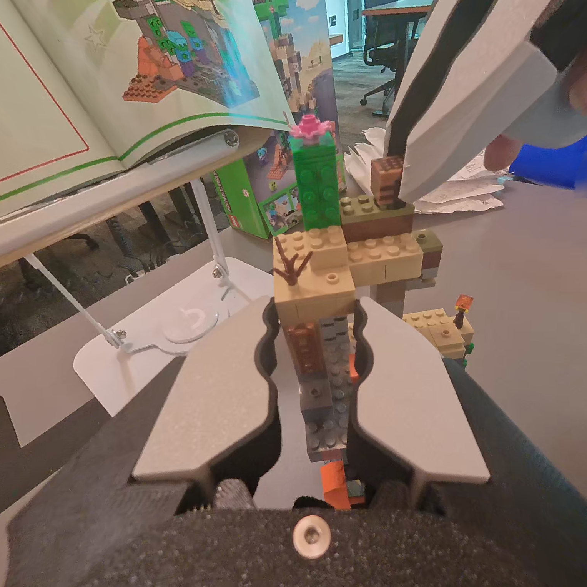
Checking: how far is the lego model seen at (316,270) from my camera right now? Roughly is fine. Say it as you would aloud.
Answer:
one hundred thirty-two millimetres
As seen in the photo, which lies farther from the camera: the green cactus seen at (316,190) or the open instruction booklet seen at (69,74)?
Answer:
the open instruction booklet
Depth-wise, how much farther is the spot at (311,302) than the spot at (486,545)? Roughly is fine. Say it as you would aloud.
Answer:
eighty millimetres
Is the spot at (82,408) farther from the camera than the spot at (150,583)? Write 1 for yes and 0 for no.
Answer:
1
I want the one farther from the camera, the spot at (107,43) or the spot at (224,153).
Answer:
the spot at (224,153)
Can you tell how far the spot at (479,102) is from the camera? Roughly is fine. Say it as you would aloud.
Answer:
ninety-three millimetres
